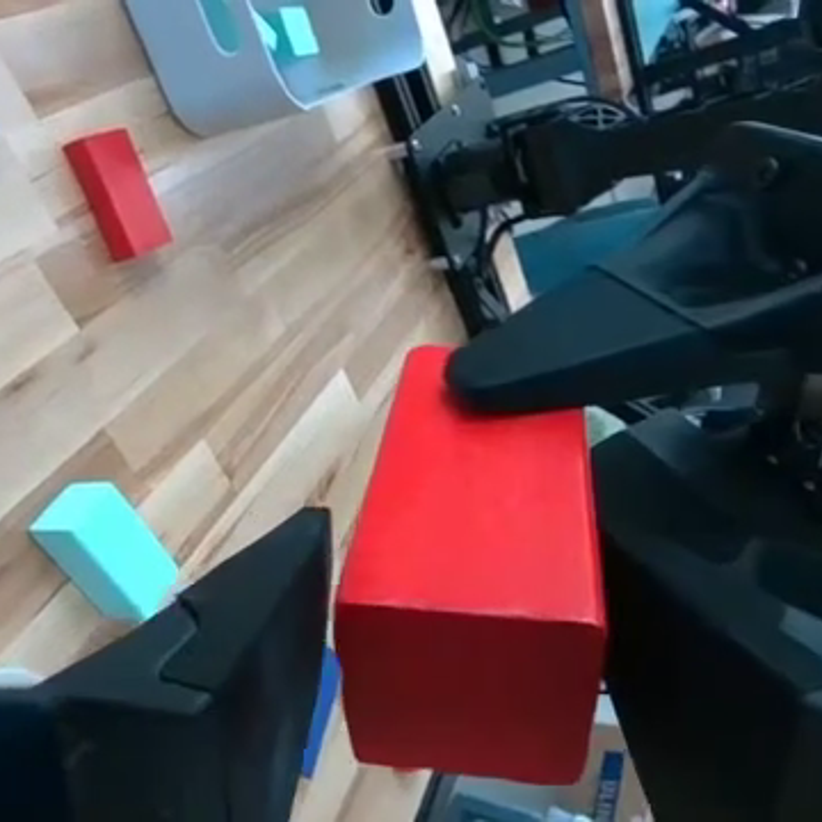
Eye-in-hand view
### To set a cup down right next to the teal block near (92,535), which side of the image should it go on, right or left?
left

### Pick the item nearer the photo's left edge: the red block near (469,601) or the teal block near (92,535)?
the teal block

